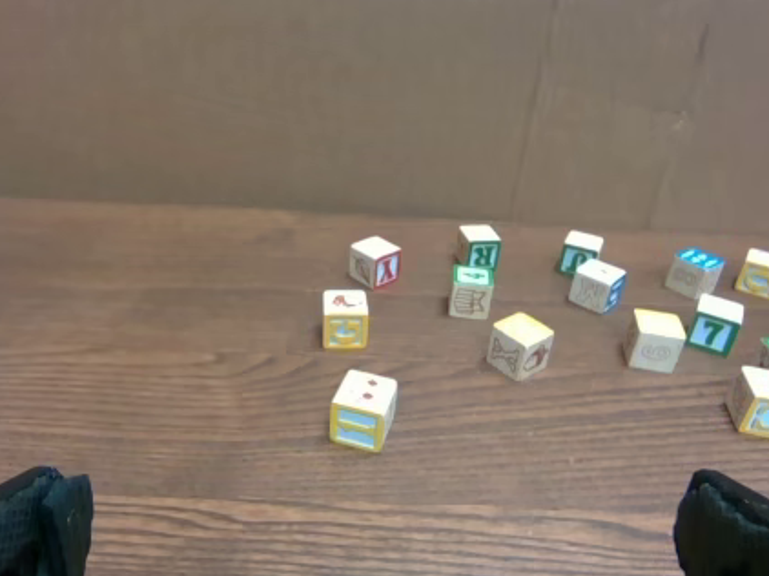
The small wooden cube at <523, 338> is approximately 0.044m in width.
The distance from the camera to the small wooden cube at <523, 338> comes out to 0.383m.
